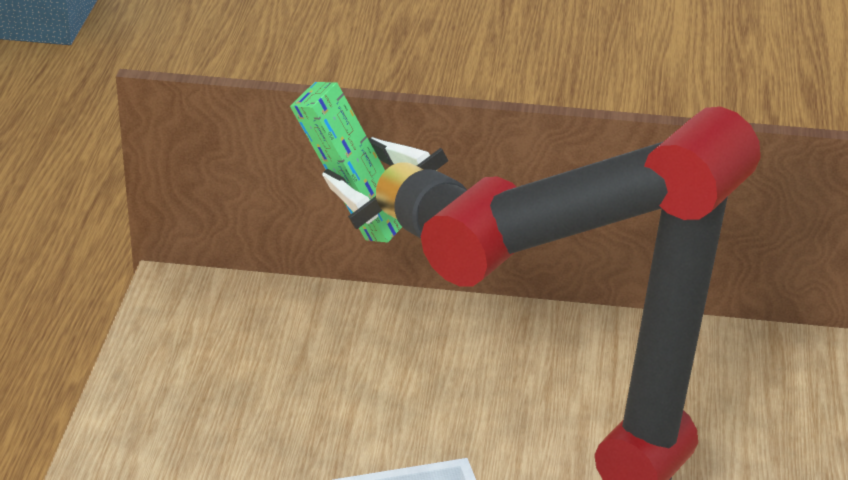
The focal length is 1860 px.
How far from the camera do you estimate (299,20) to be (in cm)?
495.7

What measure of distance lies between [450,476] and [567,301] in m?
0.623

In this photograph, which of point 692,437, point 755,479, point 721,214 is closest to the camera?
point 721,214

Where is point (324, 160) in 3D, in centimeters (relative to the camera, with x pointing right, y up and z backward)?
(-10.9, 8.7, -204.5)

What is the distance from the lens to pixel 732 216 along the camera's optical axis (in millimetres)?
2353

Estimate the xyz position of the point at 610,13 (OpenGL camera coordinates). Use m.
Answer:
(0.503, 0.611, -5.018)

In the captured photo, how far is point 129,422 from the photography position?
7.402 feet

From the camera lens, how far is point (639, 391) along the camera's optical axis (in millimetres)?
1914

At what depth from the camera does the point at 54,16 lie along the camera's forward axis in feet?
15.680

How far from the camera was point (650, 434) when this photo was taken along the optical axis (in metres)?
1.937

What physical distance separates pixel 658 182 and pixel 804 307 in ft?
2.438

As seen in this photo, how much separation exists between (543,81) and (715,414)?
8.244 ft

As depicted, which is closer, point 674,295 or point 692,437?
point 674,295

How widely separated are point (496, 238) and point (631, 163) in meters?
0.148

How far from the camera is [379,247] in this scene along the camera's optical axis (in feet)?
8.060

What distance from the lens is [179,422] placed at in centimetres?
225.8

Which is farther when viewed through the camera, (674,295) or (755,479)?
(755,479)

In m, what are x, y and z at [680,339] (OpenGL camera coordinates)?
(0.256, -0.099, -1.856)

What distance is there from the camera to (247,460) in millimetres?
2205

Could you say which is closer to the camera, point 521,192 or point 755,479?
point 521,192

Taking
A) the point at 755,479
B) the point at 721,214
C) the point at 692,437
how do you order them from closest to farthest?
1. the point at 721,214
2. the point at 692,437
3. the point at 755,479

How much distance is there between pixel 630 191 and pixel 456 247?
0.176 metres

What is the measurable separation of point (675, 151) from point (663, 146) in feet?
0.042
